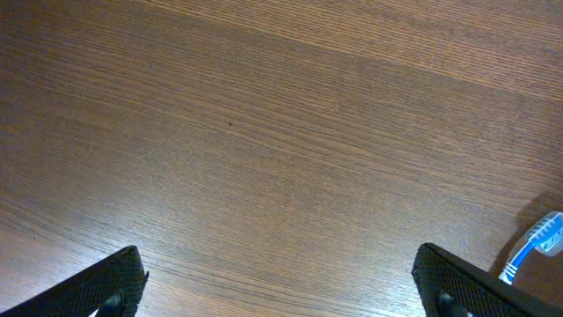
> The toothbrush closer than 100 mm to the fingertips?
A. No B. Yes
A.
